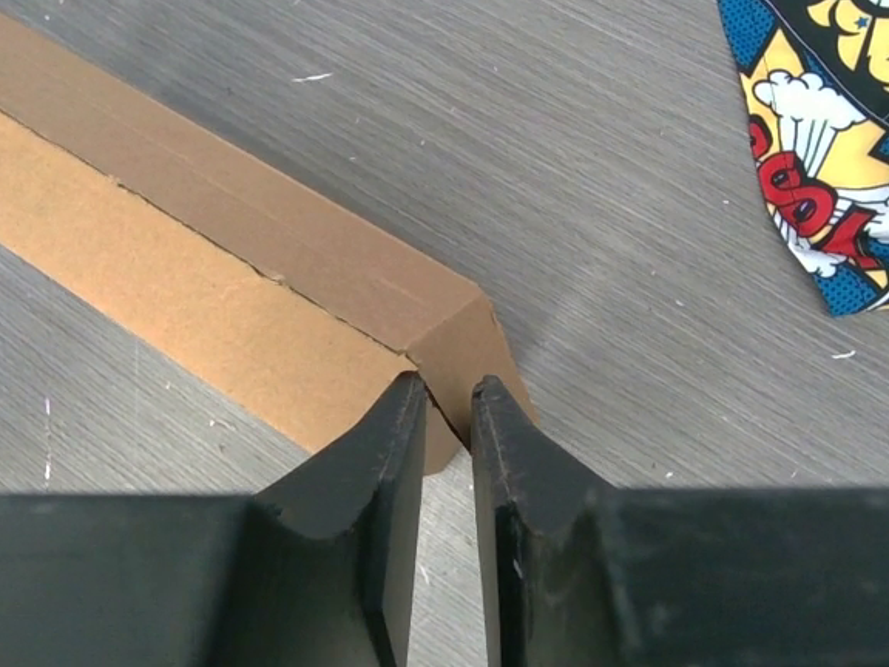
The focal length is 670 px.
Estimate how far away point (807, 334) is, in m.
0.354
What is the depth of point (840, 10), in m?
0.372
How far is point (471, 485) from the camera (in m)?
0.354
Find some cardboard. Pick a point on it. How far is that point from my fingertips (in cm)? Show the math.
Where the fingertips would meet: pixel (444, 389), depth ~ 14.9 cm
Cardboard: pixel (241, 272), depth ~ 18.2 cm
Forward = object depth - fingertip depth = 18.2 - 14.9 = 3.3 cm
Right of the fingertips ~ -5.6 cm
Down from the fingertips ~ -2.8 cm
Distance = sqrt(forward**2 + right**2 + down**2) = sqrt(3.3**2 + (-5.6)**2 + (-2.8)**2) = 7.1 cm
